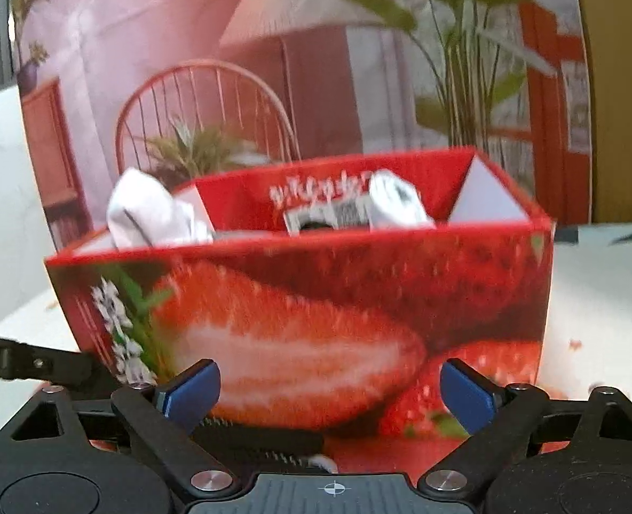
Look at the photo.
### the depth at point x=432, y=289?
Around 6.8 inches

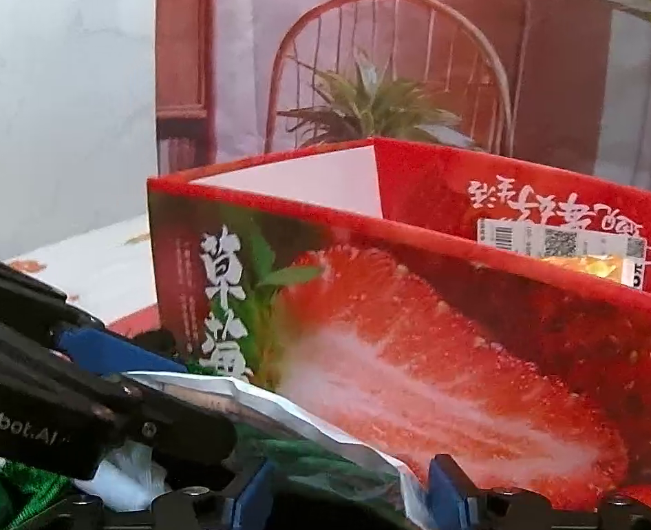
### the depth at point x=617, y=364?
Around 5.5 inches

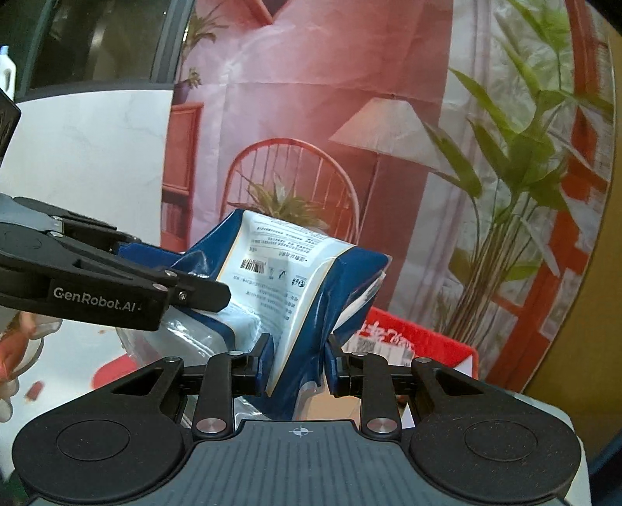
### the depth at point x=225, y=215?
Around 33.4 inches

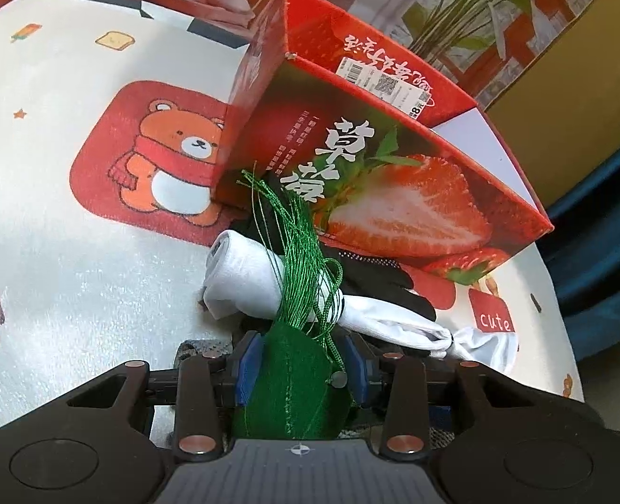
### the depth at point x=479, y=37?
Around 21.3 inches

